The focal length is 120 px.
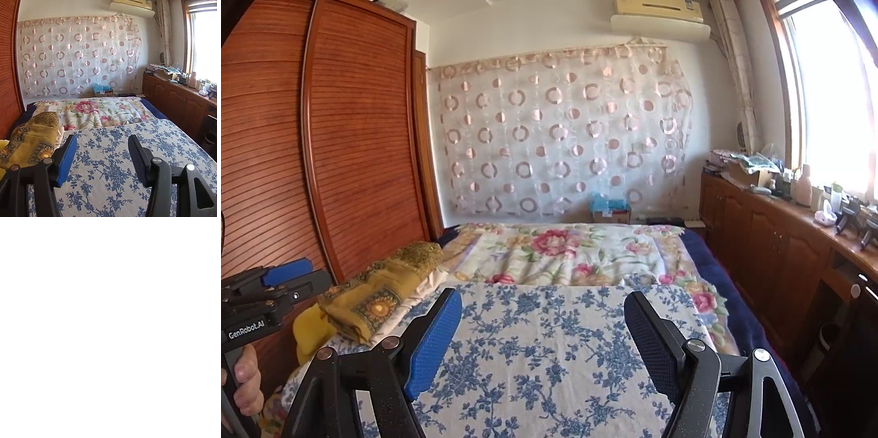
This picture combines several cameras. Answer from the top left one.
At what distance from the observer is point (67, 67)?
6.249 ft

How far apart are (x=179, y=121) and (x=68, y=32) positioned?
88.36 inches

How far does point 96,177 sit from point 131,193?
0.109 m

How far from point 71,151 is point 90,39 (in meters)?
2.119

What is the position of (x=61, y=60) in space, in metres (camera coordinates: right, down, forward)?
(-0.800, -0.834, 1.818)

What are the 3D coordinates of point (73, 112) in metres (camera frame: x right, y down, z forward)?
(-0.362, 0.045, 1.198)

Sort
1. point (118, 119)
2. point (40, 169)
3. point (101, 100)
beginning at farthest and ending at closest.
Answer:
point (101, 100), point (118, 119), point (40, 169)

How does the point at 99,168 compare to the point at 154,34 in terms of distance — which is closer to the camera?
the point at 99,168

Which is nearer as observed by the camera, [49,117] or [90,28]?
[49,117]

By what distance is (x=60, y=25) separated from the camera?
1.547 meters

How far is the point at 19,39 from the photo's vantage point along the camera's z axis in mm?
1400

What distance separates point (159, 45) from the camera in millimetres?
2126

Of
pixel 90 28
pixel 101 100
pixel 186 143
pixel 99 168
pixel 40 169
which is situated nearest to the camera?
pixel 40 169

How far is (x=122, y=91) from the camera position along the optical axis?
7.639 feet

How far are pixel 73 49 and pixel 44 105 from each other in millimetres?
1137

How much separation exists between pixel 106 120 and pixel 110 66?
1337 mm

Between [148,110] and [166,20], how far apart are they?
180.2cm

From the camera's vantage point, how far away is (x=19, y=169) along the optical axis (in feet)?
0.197

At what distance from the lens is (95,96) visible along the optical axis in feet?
6.697

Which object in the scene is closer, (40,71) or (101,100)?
(101,100)

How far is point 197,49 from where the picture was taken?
1401 millimetres

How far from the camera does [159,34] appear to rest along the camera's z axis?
2031mm

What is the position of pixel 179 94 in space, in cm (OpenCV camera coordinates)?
(100.1, -19.0, 146.5)
